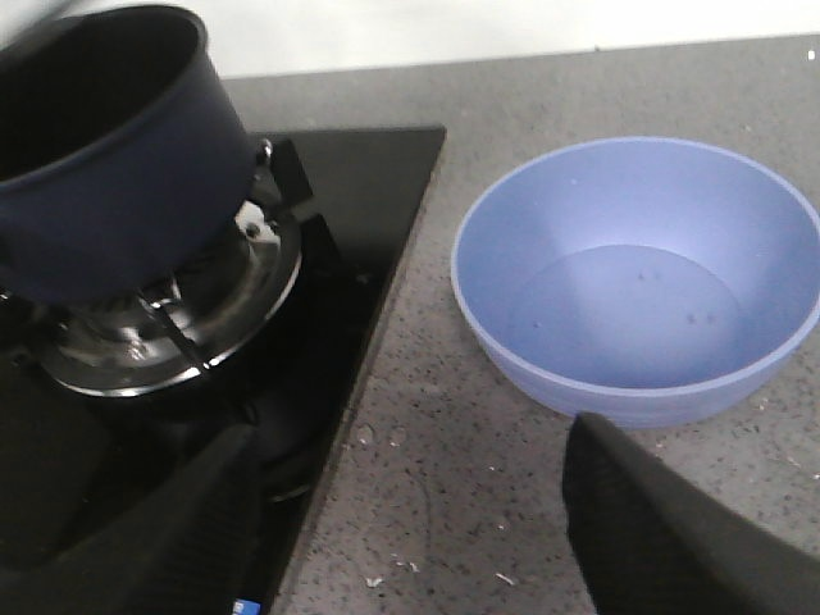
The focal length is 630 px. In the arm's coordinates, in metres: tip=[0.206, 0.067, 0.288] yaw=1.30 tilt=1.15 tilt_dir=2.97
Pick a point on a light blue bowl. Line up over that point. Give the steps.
Light blue bowl: pixel (636, 276)
Spot straight below the gripper: below the image
Offset right in the image ≈ 0.087 m
Offset up in the image ≈ 0.174 m
Image right, in the arm's axes = (cos(yaw), sin(yaw)) = (cos(1.30), sin(1.30)) = (0.267, 0.964)
Image up, in the arm's axes = (-sin(yaw), cos(yaw)) = (-0.964, 0.267)
Move = offset right · image right + offset up · image up = 0.087 · (0.267, 0.964) + 0.174 · (-0.964, 0.267) = (-0.145, 0.130) m
New position = tip + move = (0.206, 0.067) + (-0.145, 0.130) = (0.061, 0.197) m
Distance to move = √((-0.145)² + 0.130²) = 0.195 m
Already lined up (within 0.02 m)? 0.195 ≥ 0.02, so no
